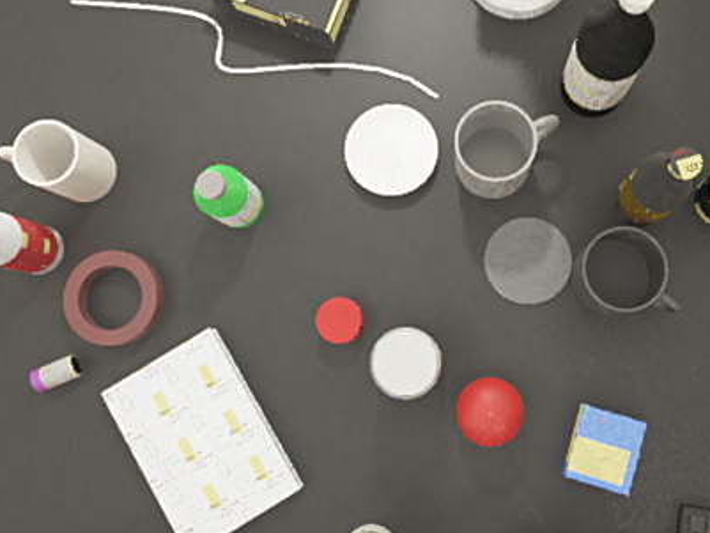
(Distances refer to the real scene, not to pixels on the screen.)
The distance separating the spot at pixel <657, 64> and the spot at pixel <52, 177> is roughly 74.0 centimeters.
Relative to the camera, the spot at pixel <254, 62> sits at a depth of 112.8 centimeters.
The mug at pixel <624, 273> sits 104.7 centimeters from the camera.
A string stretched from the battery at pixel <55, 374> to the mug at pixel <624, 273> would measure 66.7 centimeters.
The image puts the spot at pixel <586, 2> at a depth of 108.6 centimeters.
